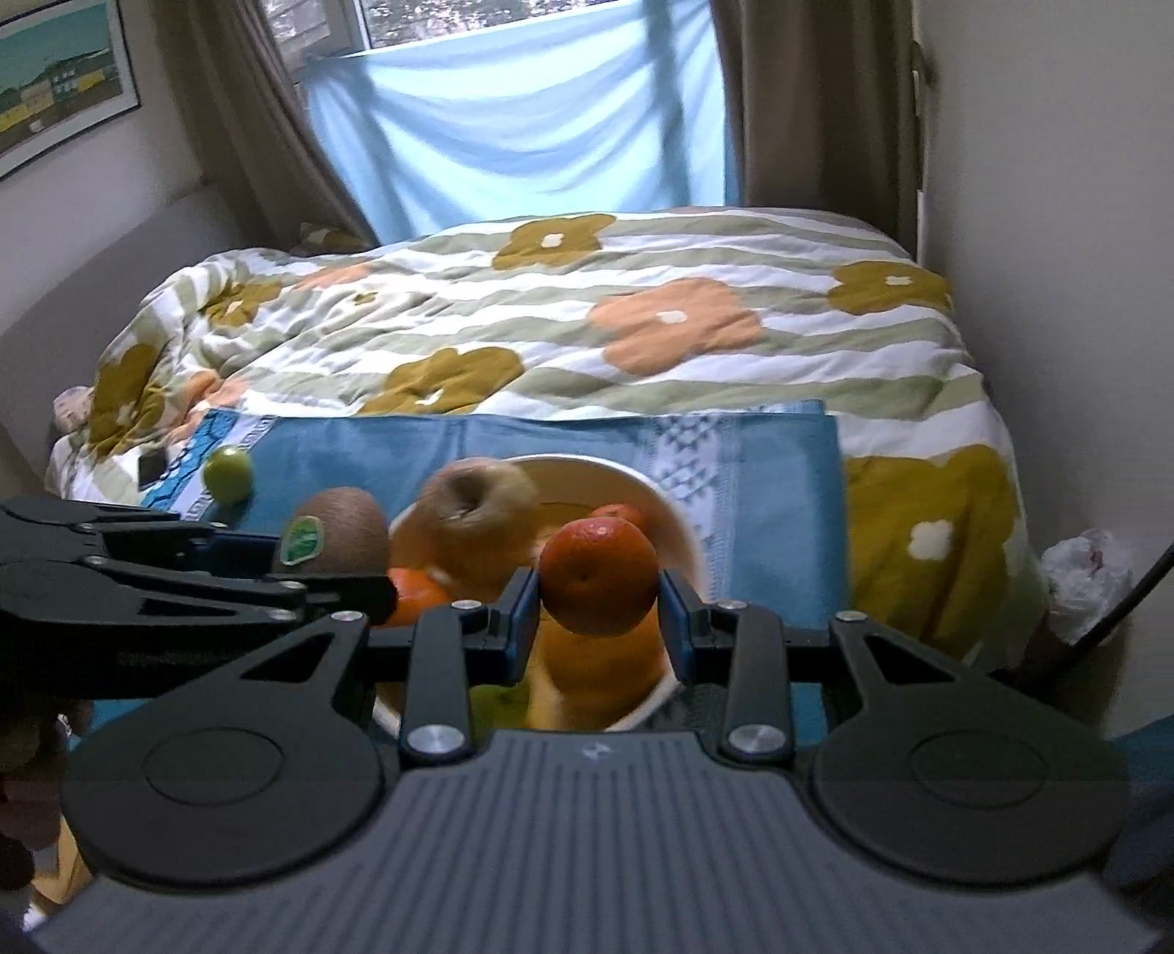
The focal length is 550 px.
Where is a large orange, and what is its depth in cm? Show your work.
Pixel: (596, 568)
Endpoints: (598, 517), (598, 635)
Apparent span = 635 - 517 = 118 px
Real span ≈ 3.1 cm
Depth = focal length * real span / apparent span = 550 * 3.1 / 118 = 14.4 cm
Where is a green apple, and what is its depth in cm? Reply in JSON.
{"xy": [230, 465], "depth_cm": 40.7}
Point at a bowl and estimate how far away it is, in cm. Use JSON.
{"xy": [572, 485], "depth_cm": 35.1}
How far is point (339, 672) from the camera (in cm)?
7.1
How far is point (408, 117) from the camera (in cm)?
142.8
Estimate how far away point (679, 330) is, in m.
0.855
